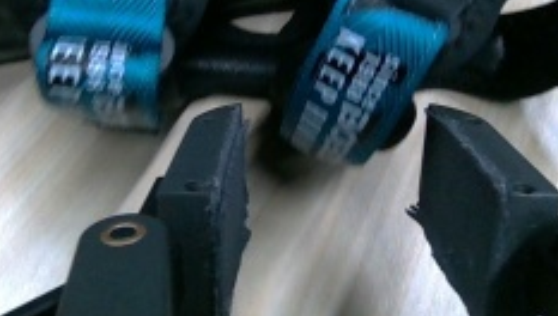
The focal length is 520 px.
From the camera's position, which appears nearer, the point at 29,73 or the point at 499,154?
the point at 499,154

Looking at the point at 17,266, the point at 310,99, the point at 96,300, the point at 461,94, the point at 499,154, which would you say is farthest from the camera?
the point at 461,94

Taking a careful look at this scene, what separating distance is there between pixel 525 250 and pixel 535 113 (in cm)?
9.9

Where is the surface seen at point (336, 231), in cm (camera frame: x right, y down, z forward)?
(1.5, 1.9, 14.1)

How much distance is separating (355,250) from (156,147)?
63 mm

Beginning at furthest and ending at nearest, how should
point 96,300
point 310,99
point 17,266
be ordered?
point 17,266
point 310,99
point 96,300

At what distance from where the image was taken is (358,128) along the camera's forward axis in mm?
103

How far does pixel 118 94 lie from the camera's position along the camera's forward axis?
8.6 centimetres

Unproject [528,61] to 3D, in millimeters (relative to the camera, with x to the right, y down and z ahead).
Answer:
(69, -27, 140)

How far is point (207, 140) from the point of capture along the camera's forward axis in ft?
0.279

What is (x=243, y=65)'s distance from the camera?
5.56 inches

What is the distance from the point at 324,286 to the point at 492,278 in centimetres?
6.4

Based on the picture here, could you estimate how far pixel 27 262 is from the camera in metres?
0.137

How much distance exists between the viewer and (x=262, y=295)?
0.437 feet

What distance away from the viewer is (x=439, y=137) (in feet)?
0.300

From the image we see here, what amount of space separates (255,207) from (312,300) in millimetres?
29

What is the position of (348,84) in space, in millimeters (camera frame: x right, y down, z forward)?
(13, -14, 97)

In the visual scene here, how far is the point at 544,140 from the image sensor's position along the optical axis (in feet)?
0.503

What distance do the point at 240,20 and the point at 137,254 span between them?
0.384 ft

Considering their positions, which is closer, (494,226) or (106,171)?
(494,226)

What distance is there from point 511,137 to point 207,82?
91mm

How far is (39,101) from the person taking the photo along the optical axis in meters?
0.158

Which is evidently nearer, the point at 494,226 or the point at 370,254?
the point at 494,226
